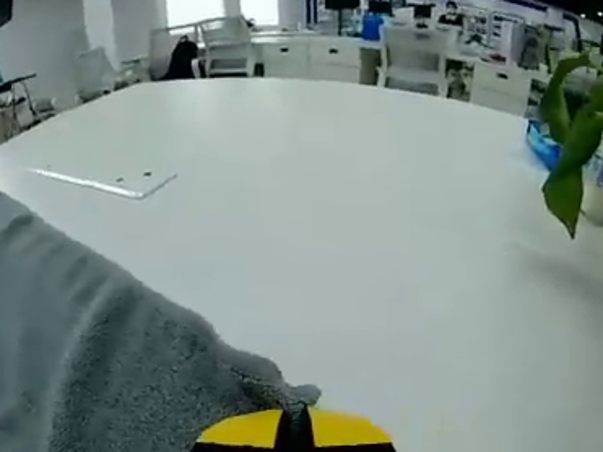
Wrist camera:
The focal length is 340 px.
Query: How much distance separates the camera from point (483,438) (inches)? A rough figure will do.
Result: Its depth is about 5 inches.
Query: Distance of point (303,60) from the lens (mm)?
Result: Estimated at 2568 millimetres.
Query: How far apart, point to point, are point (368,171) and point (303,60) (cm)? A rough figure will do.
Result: It's about 257 centimetres.
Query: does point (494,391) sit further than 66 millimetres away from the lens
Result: yes
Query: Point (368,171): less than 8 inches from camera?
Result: no
